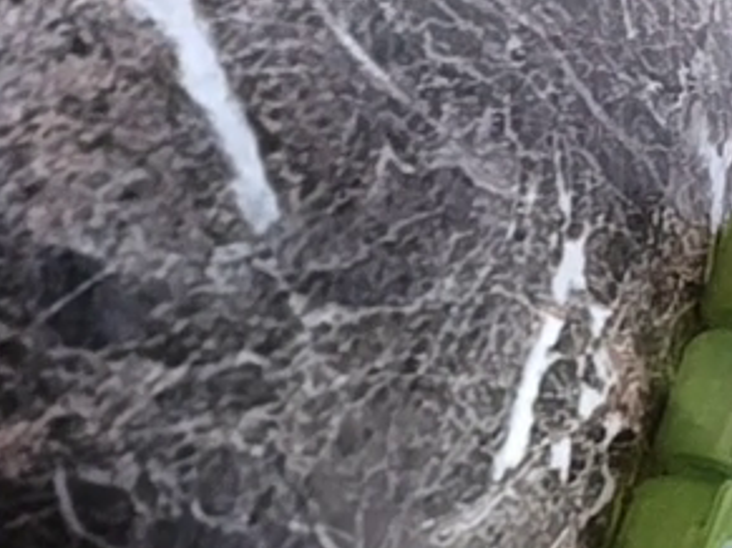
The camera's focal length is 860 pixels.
which is nearer, the spot at x=640, y=129 or the spot at x=16, y=458
A: the spot at x=640, y=129 B: the spot at x=16, y=458
B

How far does the camera sit from the spot at x=491, y=18?
A: 24.2 centimeters B: 11.6 centimeters
B

Is the separation between the spot at x=725, y=395 and the camera under 6 centimeters?
A: Yes B: No
B

Give me the direct distance from the spot at x=640, y=129 to the spot at x=91, y=207.
A: 10.1 centimeters B: 106.3 centimeters C: 22.1 centimeters D: 48.4 centimeters
A

I want to know how far the spot at x=667, y=169 is from the camera.
A: 27.0 centimeters B: 15.2 centimeters
B

Compare the depth of the spot at x=408, y=509 and the spot at x=91, y=207. Which is farther?
A: the spot at x=91, y=207 B: the spot at x=408, y=509
B

how far between the spot at x=16, y=458 and the spot at x=408, y=509
A: 1.4 centimeters B: 2.8 centimeters C: 10.4 centimeters D: 5.4 centimeters
D

